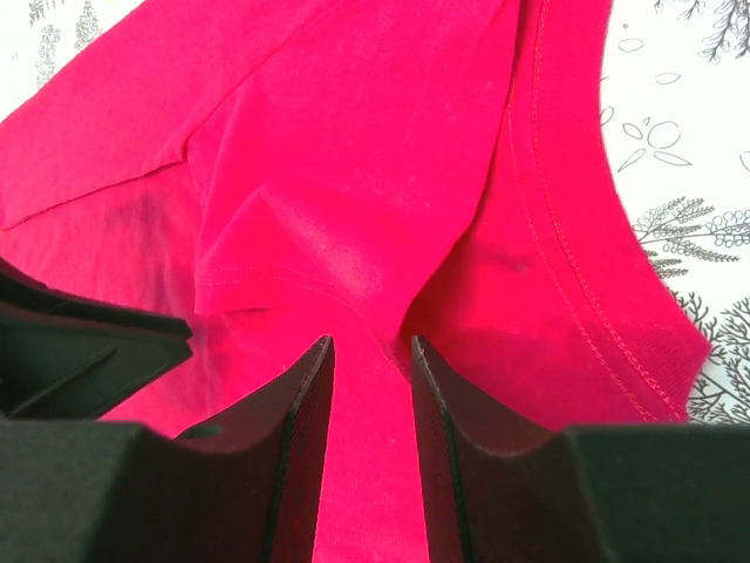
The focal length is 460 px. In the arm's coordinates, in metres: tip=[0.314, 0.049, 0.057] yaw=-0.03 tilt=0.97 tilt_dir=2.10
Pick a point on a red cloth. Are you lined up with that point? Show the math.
Red cloth: at (261, 170)
Spot straight below the gripper: (394, 339)
Offset right in the picture: about -0.096 m
Offset up in the picture: about 0.069 m
Picture right, in the arm's axes = (cos(yaw), sin(yaw)) = (cos(-0.03), sin(-0.03)) = (1.000, -0.030)
Picture up, in the arm's axes = (-sin(yaw), cos(yaw)) = (0.030, 1.000)
Move = offset right * picture right + offset up * picture up = -0.096 * (1.000, -0.030) + 0.069 * (0.030, 1.000) = (-0.094, 0.072) m
Goal = tip + move = (0.314, 0.049) + (-0.094, 0.072) = (0.220, 0.121) m
Length of the move = sqrt((-0.094)^2 + 0.072^2) = 0.118 m
Lined up (within 0.02 m)? 0.118 >= 0.02, so no
